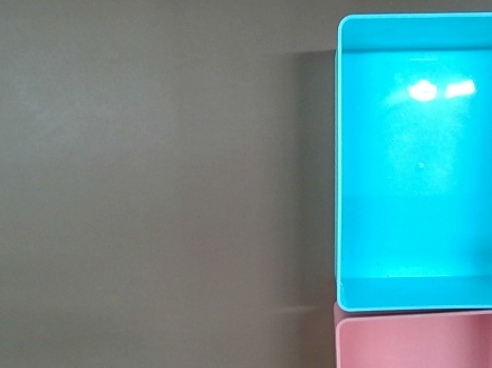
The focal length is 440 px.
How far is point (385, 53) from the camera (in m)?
0.55
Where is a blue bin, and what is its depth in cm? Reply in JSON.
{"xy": [449, 99], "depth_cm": 55.7}
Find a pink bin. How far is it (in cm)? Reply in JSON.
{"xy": [467, 367], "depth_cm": 61.1}
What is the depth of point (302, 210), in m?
0.58
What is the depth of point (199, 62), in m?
0.55
